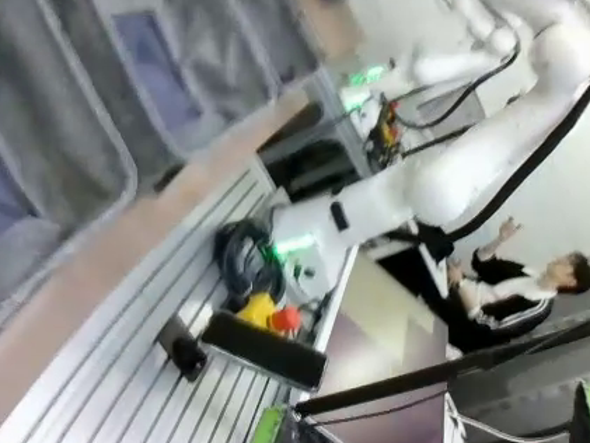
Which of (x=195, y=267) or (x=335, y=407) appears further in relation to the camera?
(x=195, y=267)

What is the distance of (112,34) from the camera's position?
1.240 feet

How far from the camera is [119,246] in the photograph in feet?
1.454

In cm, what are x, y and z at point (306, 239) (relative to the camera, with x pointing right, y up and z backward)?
(2.0, -3.2, -94.1)

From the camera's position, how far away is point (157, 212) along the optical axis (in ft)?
1.678

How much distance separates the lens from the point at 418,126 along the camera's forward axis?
2570 millimetres

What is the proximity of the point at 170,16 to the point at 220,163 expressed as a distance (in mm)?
211

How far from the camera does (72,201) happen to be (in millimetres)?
363

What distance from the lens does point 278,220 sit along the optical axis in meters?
0.983

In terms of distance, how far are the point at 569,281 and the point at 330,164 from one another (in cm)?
143.8

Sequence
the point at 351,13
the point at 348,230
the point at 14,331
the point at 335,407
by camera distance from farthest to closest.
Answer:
1. the point at 351,13
2. the point at 348,230
3. the point at 335,407
4. the point at 14,331

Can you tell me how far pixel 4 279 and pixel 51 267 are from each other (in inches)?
2.81

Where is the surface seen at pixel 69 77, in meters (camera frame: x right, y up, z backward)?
(-0.163, 0.105, -0.332)

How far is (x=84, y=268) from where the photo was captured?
0.397m

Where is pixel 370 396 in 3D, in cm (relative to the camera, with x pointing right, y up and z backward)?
(9.4, -22.1, -61.2)

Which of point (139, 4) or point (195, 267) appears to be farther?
point (195, 267)

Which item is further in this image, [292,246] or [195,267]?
[292,246]

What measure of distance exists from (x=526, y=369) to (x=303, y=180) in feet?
6.659

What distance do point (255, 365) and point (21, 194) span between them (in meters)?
0.356

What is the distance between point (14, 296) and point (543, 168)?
368.7 centimetres

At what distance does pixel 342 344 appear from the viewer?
3.162 ft

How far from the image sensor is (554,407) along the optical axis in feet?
9.013

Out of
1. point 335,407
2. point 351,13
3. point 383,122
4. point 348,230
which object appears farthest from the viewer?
point 351,13
